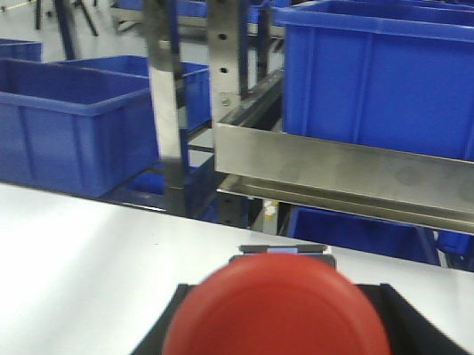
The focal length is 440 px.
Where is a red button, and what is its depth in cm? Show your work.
Pixel: (276, 344)
Edge pixels: (165, 340), (387, 340)
Size in the image = 387 - 165 = 222 px
True size ≈ 4.0 cm
Distance from the camera = focal length · true size / size in the image = 440 · 4.0 / 222 = 7.9 cm
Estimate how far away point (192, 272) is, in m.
0.599
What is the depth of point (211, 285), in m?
0.083
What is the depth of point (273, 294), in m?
0.081
